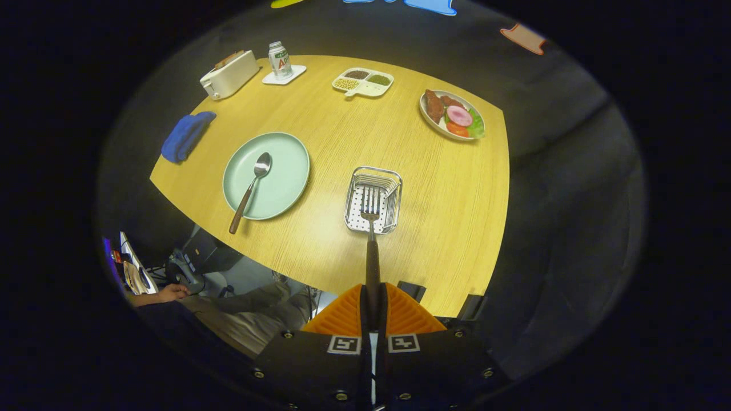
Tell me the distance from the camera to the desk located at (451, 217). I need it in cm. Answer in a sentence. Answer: Its depth is about 36.3 cm.
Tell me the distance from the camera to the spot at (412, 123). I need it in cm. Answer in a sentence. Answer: Its depth is about 40.7 cm.
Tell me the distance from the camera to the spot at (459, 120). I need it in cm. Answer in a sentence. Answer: Its depth is about 39.5 cm.
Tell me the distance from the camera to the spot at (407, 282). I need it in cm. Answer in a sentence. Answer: Its depth is about 31.9 cm.
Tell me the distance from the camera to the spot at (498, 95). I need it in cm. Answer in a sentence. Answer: Its depth is about 41.8 cm.
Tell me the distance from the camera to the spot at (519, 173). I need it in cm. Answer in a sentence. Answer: Its depth is about 44.8 cm.
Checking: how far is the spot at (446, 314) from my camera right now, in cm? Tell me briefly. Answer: Somewhere near 32.2 cm.
